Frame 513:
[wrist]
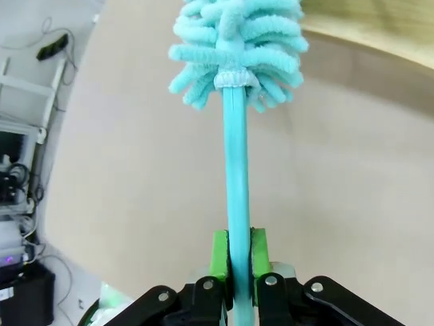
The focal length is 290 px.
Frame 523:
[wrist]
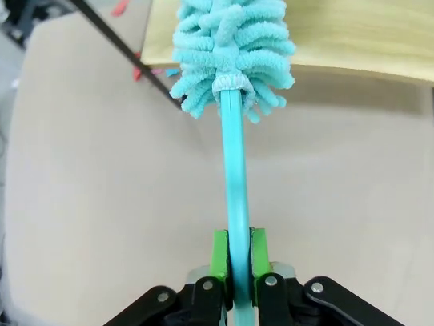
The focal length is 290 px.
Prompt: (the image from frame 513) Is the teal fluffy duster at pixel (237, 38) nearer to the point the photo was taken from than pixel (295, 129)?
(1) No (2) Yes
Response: 2

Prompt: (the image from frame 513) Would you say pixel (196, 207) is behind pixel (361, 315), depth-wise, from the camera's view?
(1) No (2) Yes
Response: 2

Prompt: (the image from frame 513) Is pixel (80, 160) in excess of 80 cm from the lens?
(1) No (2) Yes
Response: 1

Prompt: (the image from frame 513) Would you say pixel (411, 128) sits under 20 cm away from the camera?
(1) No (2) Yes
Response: 1

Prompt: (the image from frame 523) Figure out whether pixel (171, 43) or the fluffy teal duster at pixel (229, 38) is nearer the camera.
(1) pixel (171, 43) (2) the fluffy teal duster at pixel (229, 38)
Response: 2

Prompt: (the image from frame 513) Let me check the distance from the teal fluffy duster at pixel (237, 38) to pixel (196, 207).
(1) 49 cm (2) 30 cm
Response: 2

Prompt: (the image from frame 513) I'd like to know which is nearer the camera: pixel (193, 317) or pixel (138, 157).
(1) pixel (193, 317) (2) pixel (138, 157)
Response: 1

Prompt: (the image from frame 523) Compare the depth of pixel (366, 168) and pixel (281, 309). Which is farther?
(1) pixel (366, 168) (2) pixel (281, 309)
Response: 1

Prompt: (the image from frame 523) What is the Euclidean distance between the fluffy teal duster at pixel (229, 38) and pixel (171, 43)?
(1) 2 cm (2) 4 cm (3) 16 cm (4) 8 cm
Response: 3

